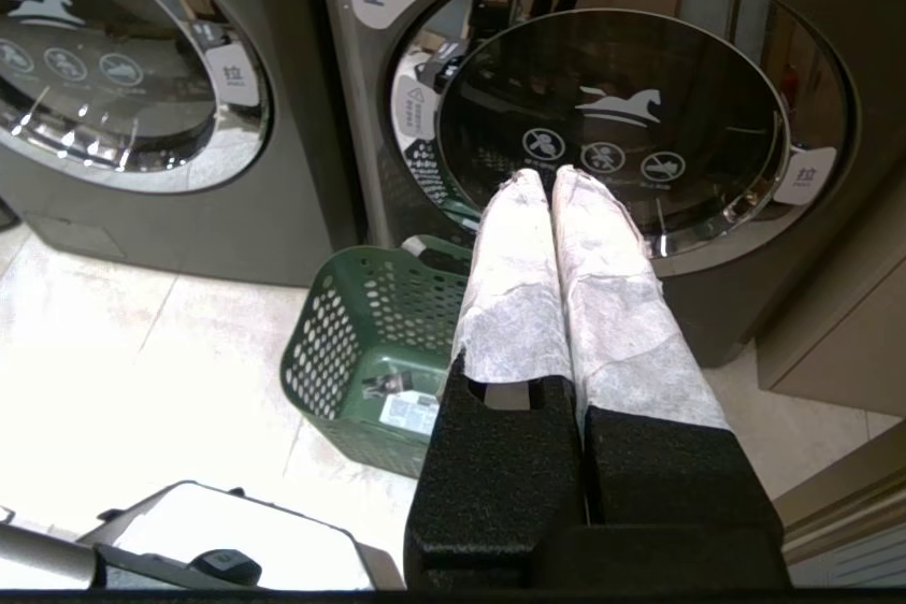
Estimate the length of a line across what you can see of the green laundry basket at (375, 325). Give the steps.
Actual size: about 32.4 cm
Endpoints: (340, 453), (397, 248)
Apparent size = sqrt((397 - 340)^2 + (453 - 248)^2) = 213 px
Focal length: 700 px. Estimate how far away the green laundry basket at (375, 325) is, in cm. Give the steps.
Depth = focal length * actual size / apparent size = 700 * 32.4 / 213 = 106.5 cm
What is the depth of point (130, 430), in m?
1.17
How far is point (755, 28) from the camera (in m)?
0.65
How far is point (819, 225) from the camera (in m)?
0.88
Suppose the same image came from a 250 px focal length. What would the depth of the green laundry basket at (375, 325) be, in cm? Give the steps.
Depth = focal length * actual size / apparent size = 250 * 32.4 / 213 = 38.0 cm
